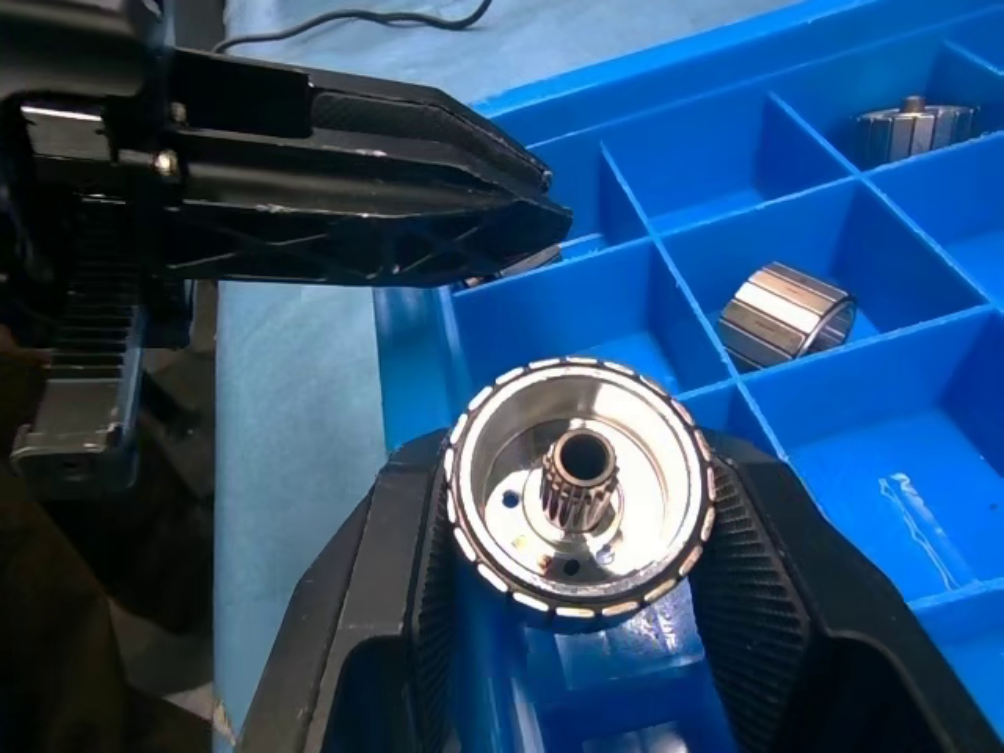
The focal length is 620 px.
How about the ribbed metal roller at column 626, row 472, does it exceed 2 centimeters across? yes
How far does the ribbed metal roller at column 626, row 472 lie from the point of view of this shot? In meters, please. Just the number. 0.084
